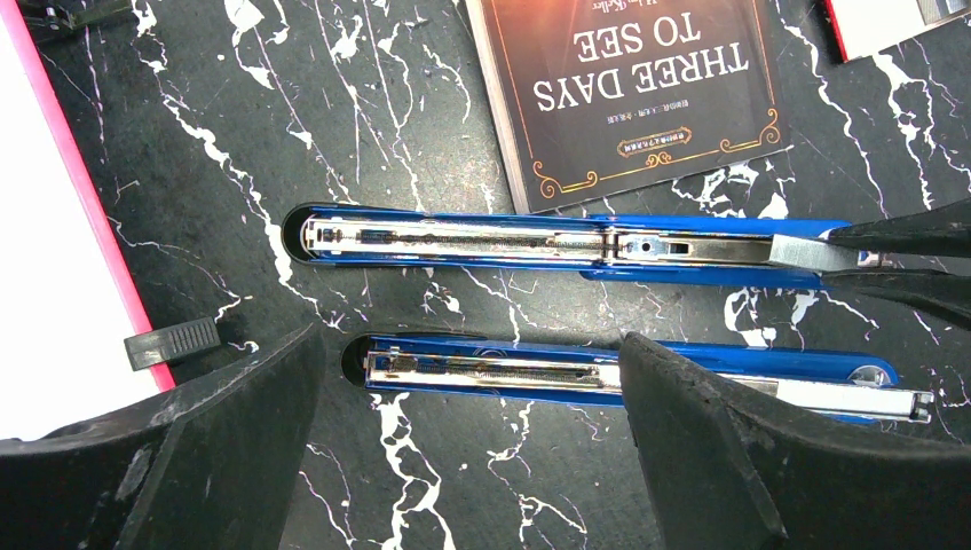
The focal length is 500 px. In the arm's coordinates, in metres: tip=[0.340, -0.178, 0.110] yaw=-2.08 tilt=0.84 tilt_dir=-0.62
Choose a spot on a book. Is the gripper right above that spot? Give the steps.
Book: pixel (632, 83)
Going straight down, the gripper lands at: (448, 308)
Error right in the picture ≈ 0.086 m
Error up in the picture ≈ 0.106 m
Picture right, in the arm's axes = (cos(yaw), sin(yaw)) = (cos(-2.08), sin(-2.08)) = (-0.487, -0.873)
Picture up, in the arm's axes = (-sin(yaw), cos(yaw)) = (0.873, -0.487)
Move = error right × picture right + error up × picture up = 0.086 × (-0.487, -0.873) + 0.106 × (0.873, -0.487) = (0.051, -0.127) m
New position = tip + move = (0.340, -0.178) + (0.051, -0.127) = (0.391, -0.305) m
Length of the move = √(0.051² + (-0.127)²) = 0.137 m
Lined up (within 0.02 m)? 0.137 ≥ 0.02, so no
